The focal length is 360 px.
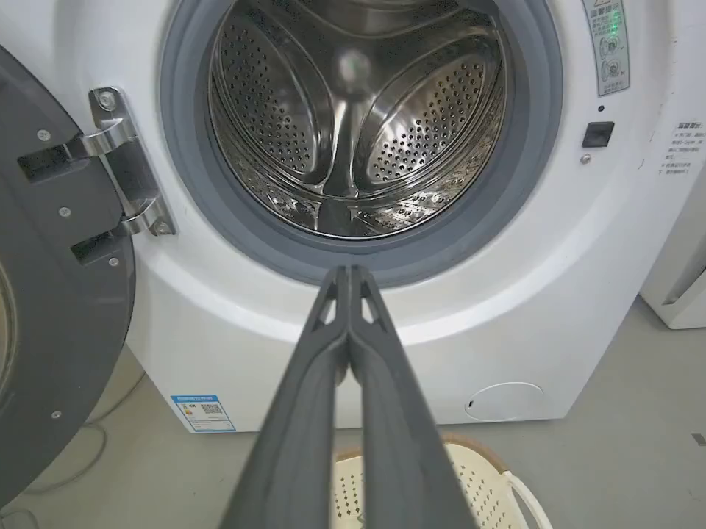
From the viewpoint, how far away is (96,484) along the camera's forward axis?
579 millimetres

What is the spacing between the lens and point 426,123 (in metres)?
0.66

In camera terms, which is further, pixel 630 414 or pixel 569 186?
pixel 630 414

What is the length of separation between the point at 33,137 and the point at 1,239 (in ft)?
0.25

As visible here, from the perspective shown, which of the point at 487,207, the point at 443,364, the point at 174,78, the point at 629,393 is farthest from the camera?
the point at 629,393

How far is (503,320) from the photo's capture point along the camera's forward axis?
42.2 centimetres

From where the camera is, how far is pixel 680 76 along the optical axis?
25.8 cm

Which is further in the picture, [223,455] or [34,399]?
[223,455]

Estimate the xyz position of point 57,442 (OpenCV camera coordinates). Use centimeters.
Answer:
(-28.4, 17.2, 34.2)

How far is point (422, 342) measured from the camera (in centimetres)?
44.7

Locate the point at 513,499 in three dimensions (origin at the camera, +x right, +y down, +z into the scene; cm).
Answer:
(17.5, 25.7, 39.2)

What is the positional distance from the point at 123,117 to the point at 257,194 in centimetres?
18.1

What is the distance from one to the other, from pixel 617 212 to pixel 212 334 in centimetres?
45.5

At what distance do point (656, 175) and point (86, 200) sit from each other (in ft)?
1.58

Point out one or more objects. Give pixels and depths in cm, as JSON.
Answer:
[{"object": "basket", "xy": [477, 485], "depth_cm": 44.2}]

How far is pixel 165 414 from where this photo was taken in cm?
66.8

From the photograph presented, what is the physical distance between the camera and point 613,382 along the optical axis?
0.65m

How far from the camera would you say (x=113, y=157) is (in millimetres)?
317
